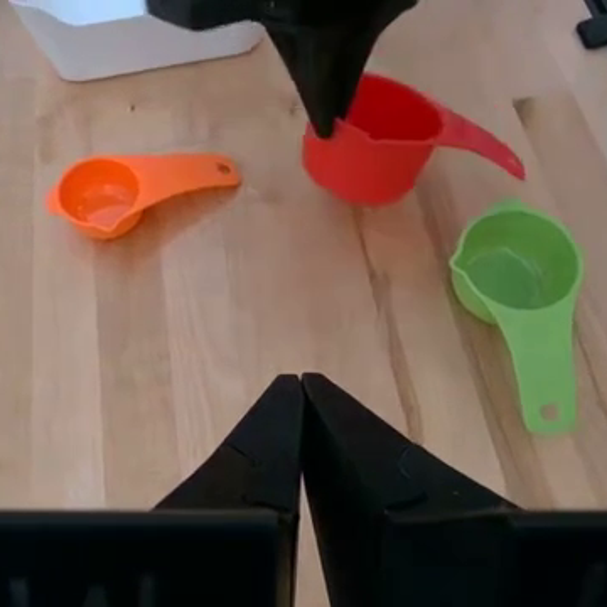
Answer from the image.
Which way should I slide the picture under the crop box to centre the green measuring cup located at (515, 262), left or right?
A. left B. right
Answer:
A
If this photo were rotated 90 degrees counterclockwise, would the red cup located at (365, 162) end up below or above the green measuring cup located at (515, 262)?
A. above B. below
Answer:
B
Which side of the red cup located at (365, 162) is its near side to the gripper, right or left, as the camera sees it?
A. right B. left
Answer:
B
